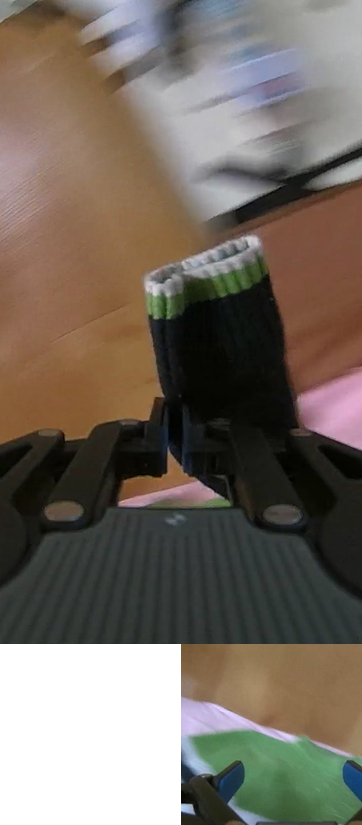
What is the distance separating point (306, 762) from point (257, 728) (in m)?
0.10

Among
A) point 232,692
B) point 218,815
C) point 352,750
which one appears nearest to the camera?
point 218,815

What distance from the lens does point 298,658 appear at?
12.51 inches

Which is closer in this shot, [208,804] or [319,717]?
[208,804]

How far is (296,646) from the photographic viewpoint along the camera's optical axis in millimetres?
307

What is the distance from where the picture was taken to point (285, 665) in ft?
1.07

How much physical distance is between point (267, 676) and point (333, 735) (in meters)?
0.17

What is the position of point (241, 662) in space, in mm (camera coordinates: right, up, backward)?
(-50, 115, -324)

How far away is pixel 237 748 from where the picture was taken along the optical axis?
27.3 centimetres

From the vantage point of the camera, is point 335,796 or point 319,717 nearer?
point 335,796

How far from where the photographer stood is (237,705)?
36.6 centimetres

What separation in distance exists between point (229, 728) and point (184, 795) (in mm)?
234

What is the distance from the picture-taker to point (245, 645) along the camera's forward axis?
307 mm

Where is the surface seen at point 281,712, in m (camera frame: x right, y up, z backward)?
(0.018, 0.039, -0.373)

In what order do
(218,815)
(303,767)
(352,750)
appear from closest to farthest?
(218,815), (303,767), (352,750)

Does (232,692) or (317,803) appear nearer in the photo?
(317,803)

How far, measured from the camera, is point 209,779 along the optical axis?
105 millimetres

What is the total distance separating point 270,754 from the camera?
0.29 meters

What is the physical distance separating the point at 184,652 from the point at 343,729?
325mm

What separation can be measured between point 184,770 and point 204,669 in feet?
0.62

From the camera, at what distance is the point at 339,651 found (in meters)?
0.31

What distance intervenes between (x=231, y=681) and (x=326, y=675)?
161 millimetres

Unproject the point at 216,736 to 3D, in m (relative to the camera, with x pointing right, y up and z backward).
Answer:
(-0.074, -0.004, -0.277)
